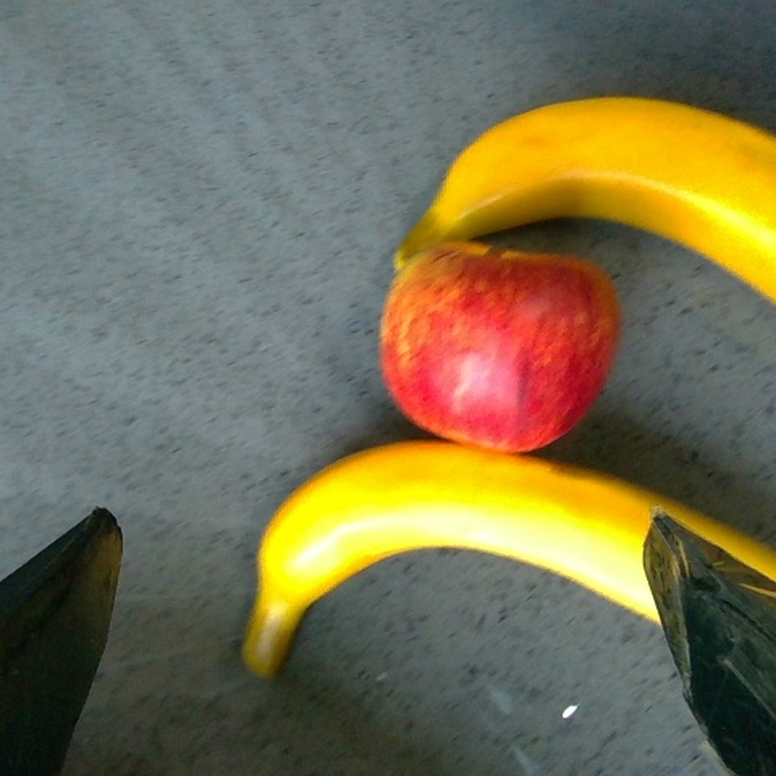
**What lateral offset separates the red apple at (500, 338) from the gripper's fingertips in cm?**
Right: 4.3 centimeters

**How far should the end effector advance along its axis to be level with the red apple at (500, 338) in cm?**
8.9 centimeters

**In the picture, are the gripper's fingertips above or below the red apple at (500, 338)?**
Below

